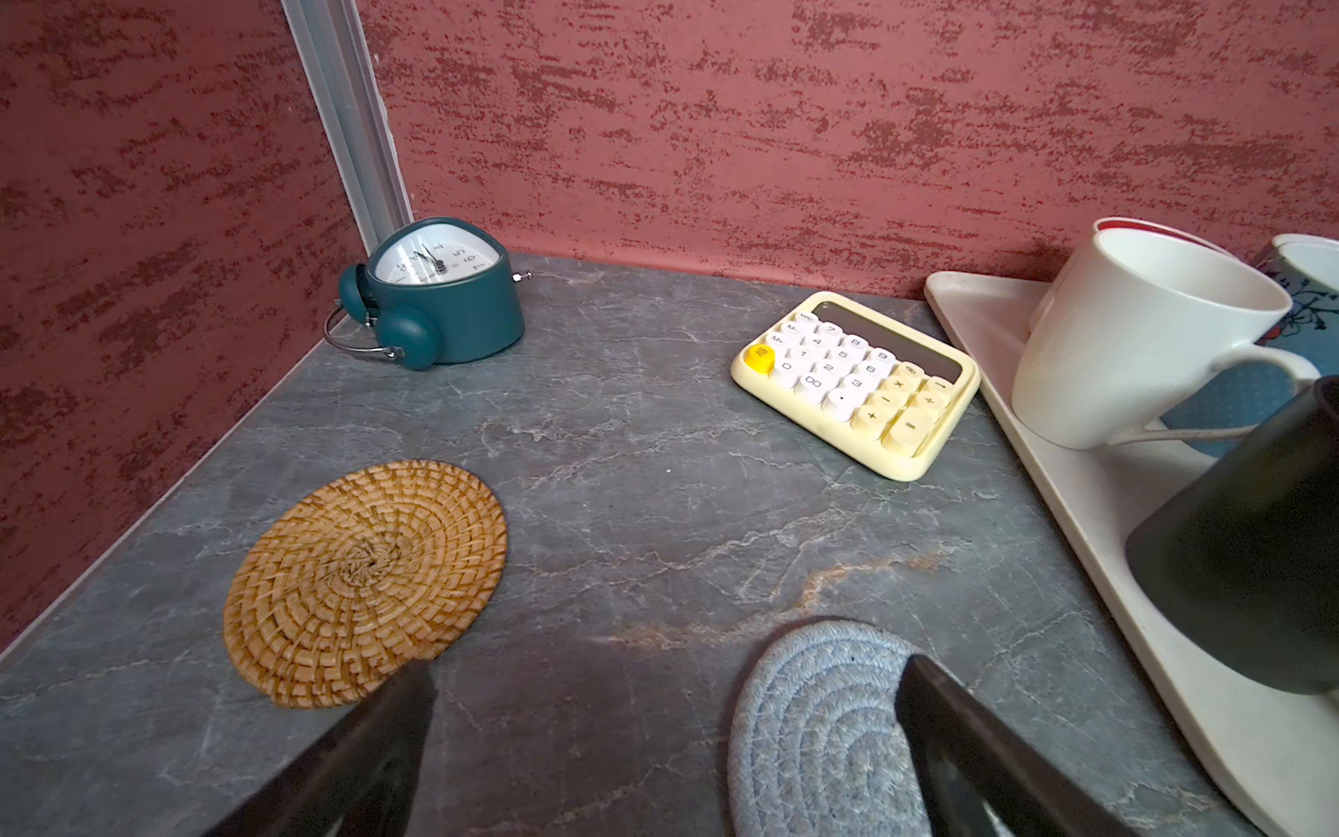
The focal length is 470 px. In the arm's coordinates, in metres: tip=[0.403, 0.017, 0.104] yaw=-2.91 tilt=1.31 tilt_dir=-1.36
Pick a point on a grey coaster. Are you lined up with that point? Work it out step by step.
Grey coaster: pixel (818, 731)
Where the gripper would land if lowered straight down: (639, 808)
Gap right in the picture ≈ 0.067 m
Gap up in the picture ≈ 0.021 m
Picture right, in the arm's axes = (cos(yaw), sin(yaw)) = (cos(-2.91), sin(-2.91)) = (-0.973, -0.230)
Picture up, in the arm's axes = (-sin(yaw), cos(yaw)) = (0.230, -0.973)
Move = gap right * picture right + gap up * picture up = 0.067 * (-0.973, -0.230) + 0.021 * (0.230, -0.973) = (-0.060, -0.036) m
Target = tip + move = (0.403, 0.017) + (-0.060, -0.036) = (0.343, -0.019) m
Length of the move = sqrt((-0.060)^2 + (-0.036)^2) = 0.070 m
Lined up (within 0.02 m)? 0.070 >= 0.02, so no
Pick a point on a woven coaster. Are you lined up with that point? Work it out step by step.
Woven coaster: pixel (367, 583)
Where the gripper would land if lowered straight down: (639, 808)
Gap right in the picture ≈ -0.117 m
Gap up in the picture ≈ 0.071 m
Picture right, in the arm's axes = (cos(yaw), sin(yaw)) = (cos(-2.91), sin(-2.91)) = (-0.973, -0.230)
Picture up, in the arm's axes = (-sin(yaw), cos(yaw)) = (0.230, -0.973)
Move = gap right * picture right + gap up * picture up = -0.117 * (-0.973, -0.230) + 0.071 * (0.230, -0.973) = (0.130, -0.042) m
Target = tip + move = (0.403, 0.017) + (0.130, -0.042) = (0.533, -0.025) m
Length of the move = sqrt(0.130^2 + (-0.042)^2) = 0.137 m
Lined up (within 0.02 m)? 0.137 >= 0.02, so no
